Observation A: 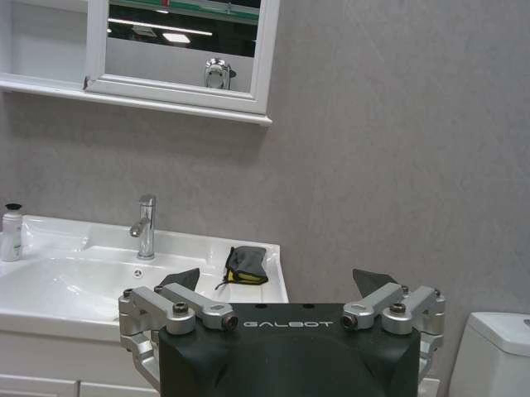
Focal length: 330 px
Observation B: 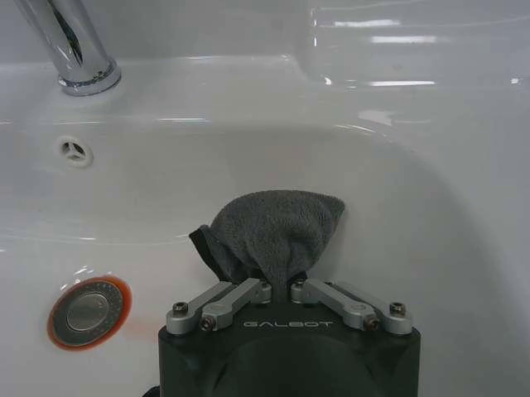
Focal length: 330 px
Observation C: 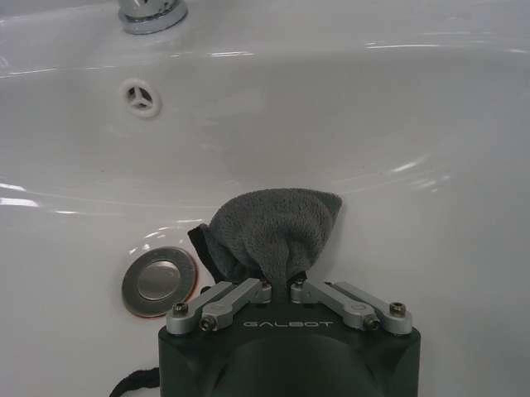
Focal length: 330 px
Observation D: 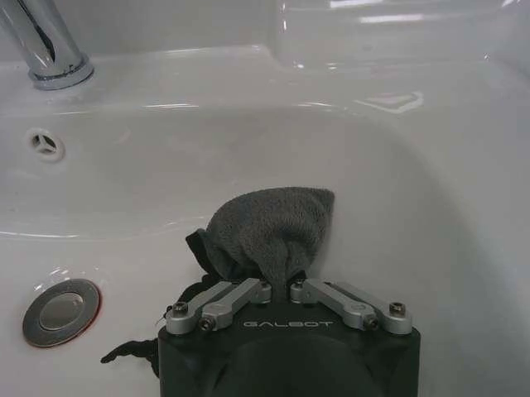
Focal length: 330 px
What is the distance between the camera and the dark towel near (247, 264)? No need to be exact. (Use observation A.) 90cm
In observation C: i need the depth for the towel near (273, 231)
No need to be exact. 17cm
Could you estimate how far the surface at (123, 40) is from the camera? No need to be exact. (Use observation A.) 85cm
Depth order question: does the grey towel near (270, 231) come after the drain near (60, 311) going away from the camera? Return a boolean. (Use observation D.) false
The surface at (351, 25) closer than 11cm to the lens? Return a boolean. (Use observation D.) false
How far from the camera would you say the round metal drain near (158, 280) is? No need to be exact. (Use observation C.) 25cm
